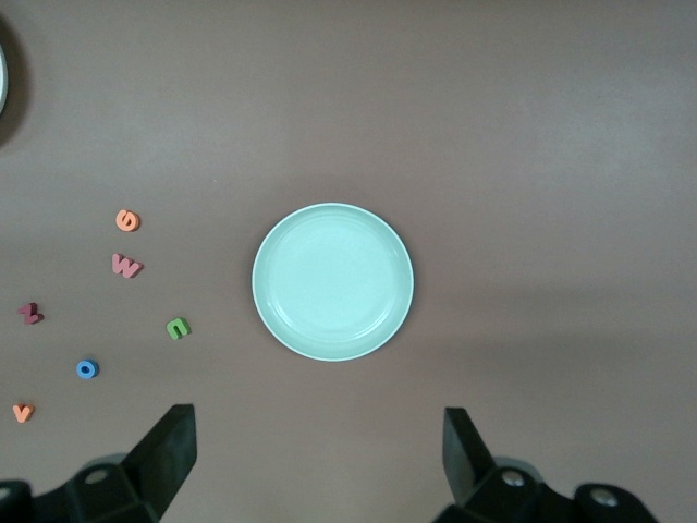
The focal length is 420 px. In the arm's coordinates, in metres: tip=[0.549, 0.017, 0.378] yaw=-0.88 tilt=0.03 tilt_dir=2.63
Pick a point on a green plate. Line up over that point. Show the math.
Green plate: pixel (332, 281)
Going straight down, the gripper lands at: (347, 272)
Offset right in the image ~ -0.020 m
Offset up in the image ~ -0.011 m
Image right, in the arm's axes = (cos(yaw), sin(yaw)) = (cos(-0.88), sin(-0.88)) = (0.637, -0.771)
Image up, in the arm's axes = (-sin(yaw), cos(yaw)) = (0.771, 0.637)
Move = offset right * image right + offset up * image up = -0.020 * (0.637, -0.771) + (-0.011) * (0.771, 0.637) = (-0.021, 0.008) m
Goal = tip + move = (0.549, 0.017) + (-0.021, 0.008) = (0.528, 0.025) m
Distance to move = sqrt((-0.021)**2 + 0.008**2) = 0.022 m
Lined up before moving (within 0.02 m)? 0.022 >= 0.02, so no
